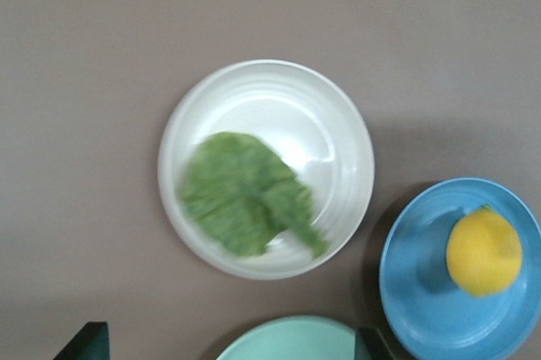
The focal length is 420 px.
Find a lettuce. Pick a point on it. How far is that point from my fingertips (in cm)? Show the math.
Where the fingertips would meet: at (232, 345), depth ≈ 16.4 cm
Lettuce: at (246, 194), depth ≈ 38.8 cm
Forward = object depth − fingertip depth = 38.8 − 16.4 = 22.4 cm
Right of the fingertips ≈ -0.1 cm
Down from the fingertips ≈ -5.6 cm
Distance = √(forward² + right² + down²) = √(22.4² + (-0.1)² + (-5.6)²) = 23.1 cm
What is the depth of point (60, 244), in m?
0.361
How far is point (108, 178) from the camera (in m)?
0.370
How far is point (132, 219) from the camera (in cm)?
37.4
